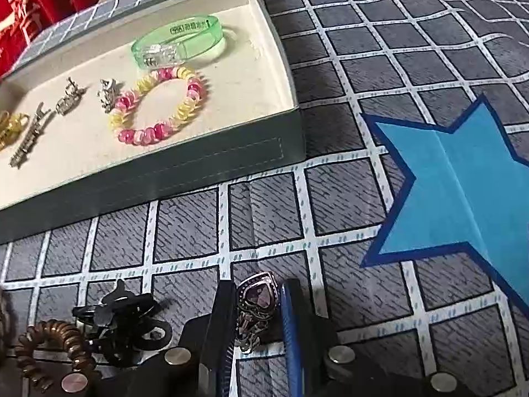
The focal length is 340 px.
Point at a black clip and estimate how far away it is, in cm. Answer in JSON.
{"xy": [122, 320], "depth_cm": 13.4}
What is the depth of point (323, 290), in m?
0.13
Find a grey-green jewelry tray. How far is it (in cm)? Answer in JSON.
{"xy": [133, 183], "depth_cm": 16.2}
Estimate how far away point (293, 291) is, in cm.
10.6
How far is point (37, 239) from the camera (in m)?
0.18
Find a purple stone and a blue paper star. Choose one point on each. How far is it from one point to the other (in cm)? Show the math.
Purple stone: at (257, 306), depth ≈ 13.4 cm
Blue paper star: at (468, 188), depth ≈ 14.2 cm
Offset in the image plane ≈ 11.4 cm
Depth offset = 14.2 - 13.4 = 0.8 cm
Distance = √(offset in the image plane² + depth offset²) = √(11.4² + 0.8²) = 11.4 cm
